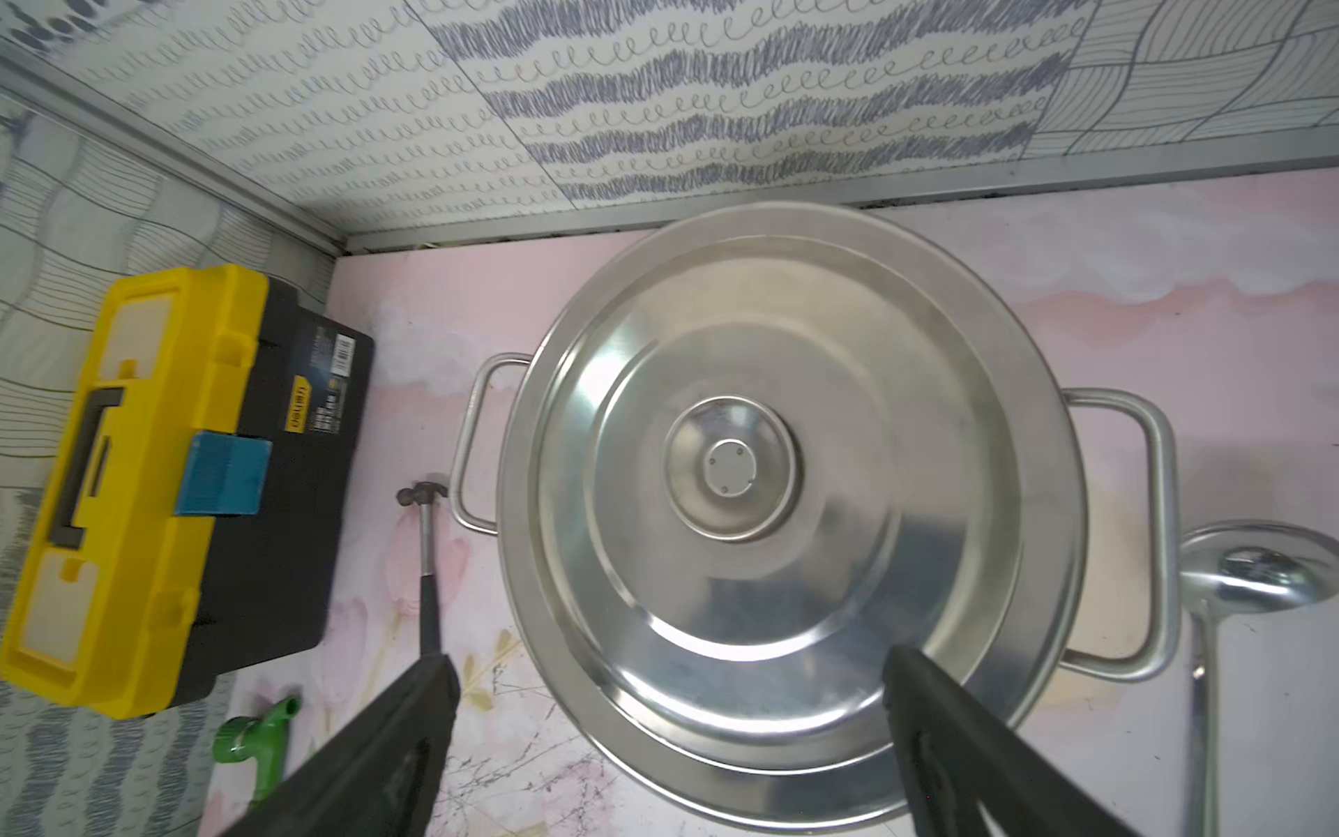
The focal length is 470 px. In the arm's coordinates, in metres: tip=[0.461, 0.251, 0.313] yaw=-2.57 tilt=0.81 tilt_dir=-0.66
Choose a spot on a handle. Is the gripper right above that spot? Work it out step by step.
Handle: pixel (1146, 664)
Where the gripper would land: (789, 590)
Offset right in the picture ≈ 0.132 m
Offset up in the picture ≈ -0.010 m
Picture right, in the arm's axes = (cos(yaw), sin(yaw)) = (cos(-2.57), sin(-2.57)) = (-0.841, -0.541)
Picture up, in the arm's axes = (-sin(yaw), cos(yaw)) = (0.541, -0.841)
Move = offset right × picture right + offset up × picture up = 0.132 × (-0.841, -0.541) + (-0.010) × (0.541, -0.841) = (-0.116, -0.063) m
New position = tip + move = (0.461, 0.251) + (-0.116, -0.063) = (0.345, 0.188) m
Length of the move = √((-0.116)² + (-0.063)²) = 0.132 m
Lined up (within 0.02 m)? 0.132 ≥ 0.02, so no
